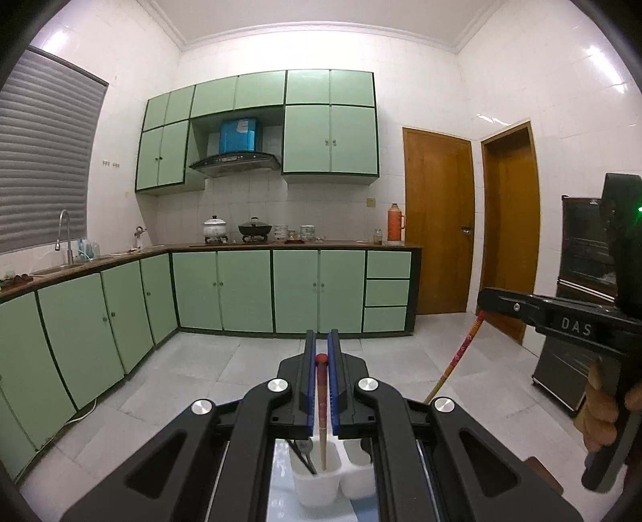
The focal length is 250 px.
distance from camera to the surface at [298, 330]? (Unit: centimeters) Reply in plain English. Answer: In this image, the depth of the surface at [298, 330] is roughly 199 cm.
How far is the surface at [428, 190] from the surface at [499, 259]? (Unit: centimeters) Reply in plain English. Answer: The surface at [428, 190] and the surface at [499, 259] are 112 cm apart.
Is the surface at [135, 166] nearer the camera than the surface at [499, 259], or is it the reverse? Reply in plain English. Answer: Between the surface at [135, 166] and the surface at [499, 259], the one more in the foreground is the surface at [135, 166].
